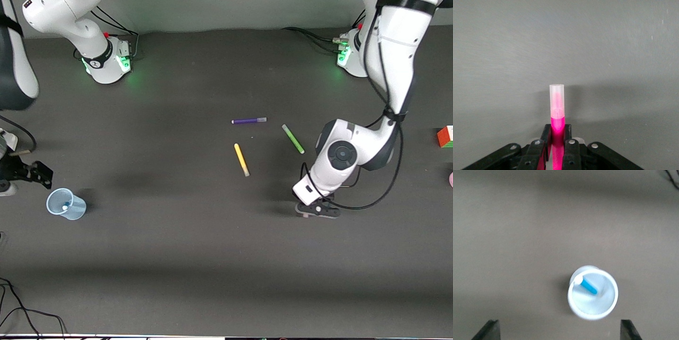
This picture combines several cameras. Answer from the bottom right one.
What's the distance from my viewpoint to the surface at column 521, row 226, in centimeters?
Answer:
45.8 cm
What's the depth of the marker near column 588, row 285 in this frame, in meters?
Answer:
0.385 m
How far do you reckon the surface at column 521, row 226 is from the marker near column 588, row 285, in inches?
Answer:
7.9 in
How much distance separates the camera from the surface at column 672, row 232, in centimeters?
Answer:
47.0 cm
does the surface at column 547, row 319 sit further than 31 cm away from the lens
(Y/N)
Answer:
Y
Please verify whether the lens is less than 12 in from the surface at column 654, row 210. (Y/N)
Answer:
N
